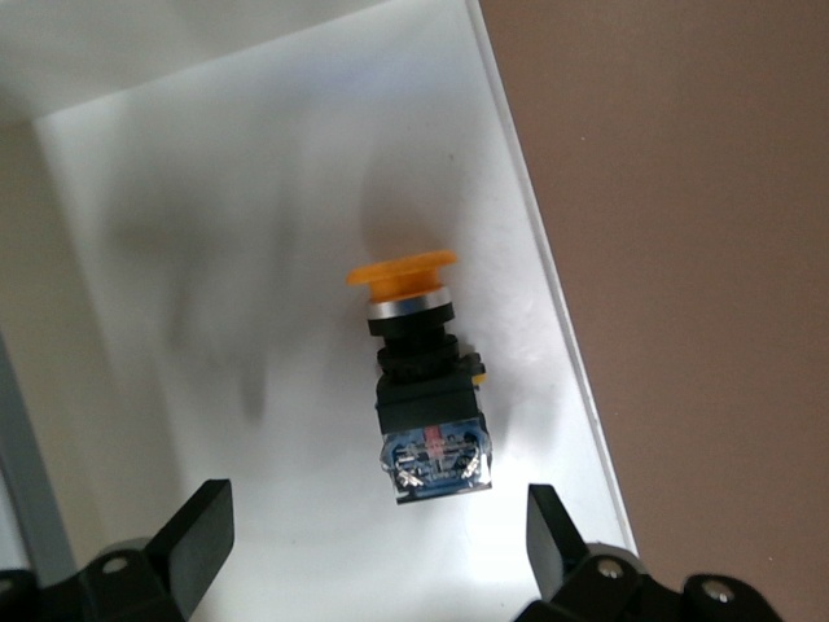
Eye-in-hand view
What is the two-direction offset between the gripper axis and the button near 417,389?
Right by 1.1 centimetres; up by 3.4 centimetres.

How far must you still advance to be level with the button near 417,389?
Approximately 0.5 centimetres.

